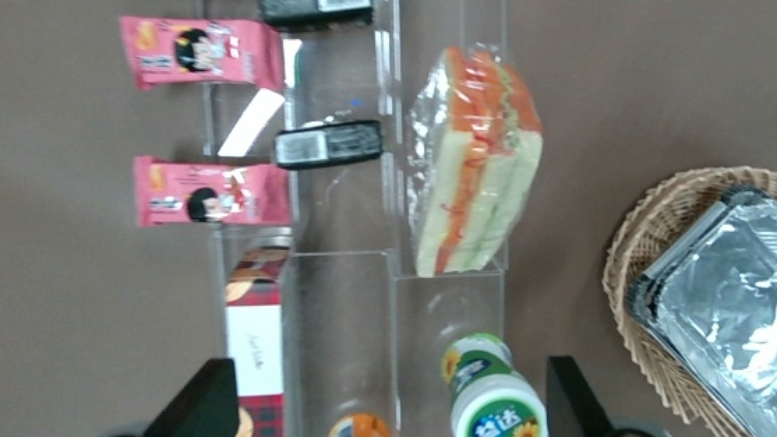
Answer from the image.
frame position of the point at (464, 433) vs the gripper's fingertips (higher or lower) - Lower.
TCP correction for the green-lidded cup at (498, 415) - Right by 1.9 inches / down by 3.9 inches.
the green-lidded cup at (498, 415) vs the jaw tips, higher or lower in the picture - Lower.
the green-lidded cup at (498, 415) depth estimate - 11.9 inches.
